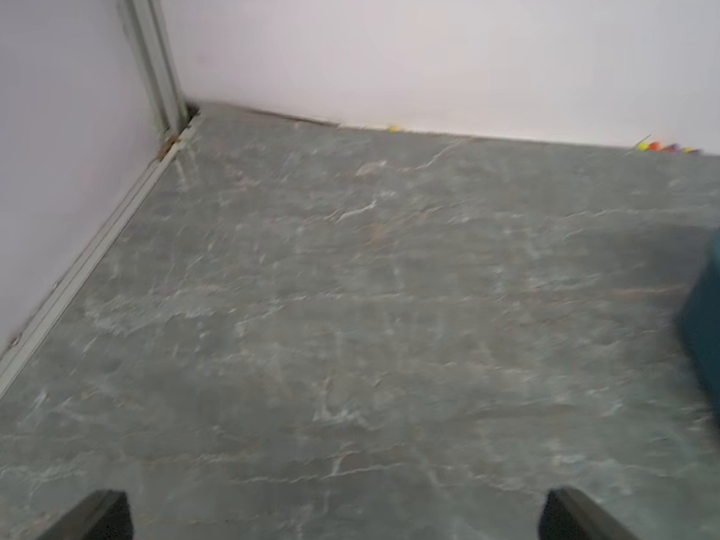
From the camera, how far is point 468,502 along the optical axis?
0.241 m

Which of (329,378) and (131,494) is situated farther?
(329,378)

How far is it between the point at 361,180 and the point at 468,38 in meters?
0.171

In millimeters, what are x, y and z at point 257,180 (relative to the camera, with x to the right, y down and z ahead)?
(-102, -82, 422)

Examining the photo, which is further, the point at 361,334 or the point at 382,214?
the point at 382,214

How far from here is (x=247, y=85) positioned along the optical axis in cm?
49.9

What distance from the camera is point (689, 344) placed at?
30.4 cm

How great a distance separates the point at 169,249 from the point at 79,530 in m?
0.311

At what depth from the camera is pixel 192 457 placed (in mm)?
250

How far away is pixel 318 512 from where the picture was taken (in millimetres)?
234

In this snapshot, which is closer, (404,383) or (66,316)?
(404,383)

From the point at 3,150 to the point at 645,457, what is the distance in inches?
18.07

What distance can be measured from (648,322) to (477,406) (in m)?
0.143

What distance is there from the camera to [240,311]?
319 mm

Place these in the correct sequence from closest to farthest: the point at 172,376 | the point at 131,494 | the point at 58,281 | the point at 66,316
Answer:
the point at 131,494 → the point at 172,376 → the point at 66,316 → the point at 58,281

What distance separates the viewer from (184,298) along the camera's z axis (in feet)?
1.071

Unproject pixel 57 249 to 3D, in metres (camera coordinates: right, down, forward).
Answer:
(-0.255, -0.016, 0.348)

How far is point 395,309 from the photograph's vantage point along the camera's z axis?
0.324 meters

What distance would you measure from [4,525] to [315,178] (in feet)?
1.083

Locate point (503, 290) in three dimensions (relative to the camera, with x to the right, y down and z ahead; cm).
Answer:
(10.5, 1.4, 33.8)

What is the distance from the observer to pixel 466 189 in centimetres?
41.9

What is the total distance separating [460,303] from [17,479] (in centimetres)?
29.9

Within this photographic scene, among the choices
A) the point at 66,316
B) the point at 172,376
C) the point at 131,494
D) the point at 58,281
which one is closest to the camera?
the point at 131,494
